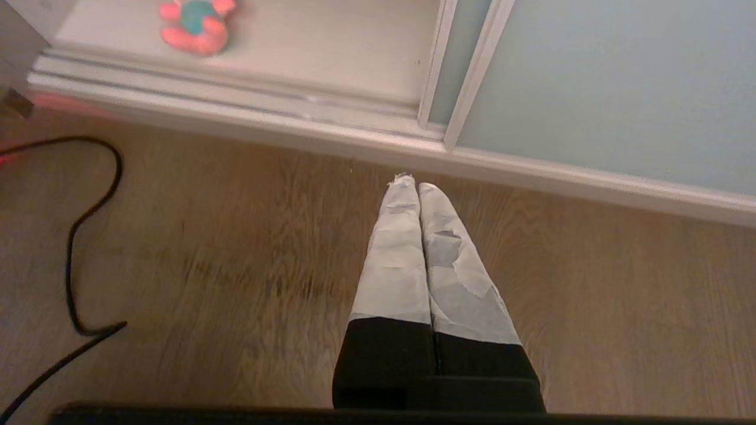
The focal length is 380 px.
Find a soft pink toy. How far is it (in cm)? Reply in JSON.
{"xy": [198, 37], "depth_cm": 66.6}
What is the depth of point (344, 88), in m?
0.703
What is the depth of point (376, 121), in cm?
69.1
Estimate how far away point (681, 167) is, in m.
0.618
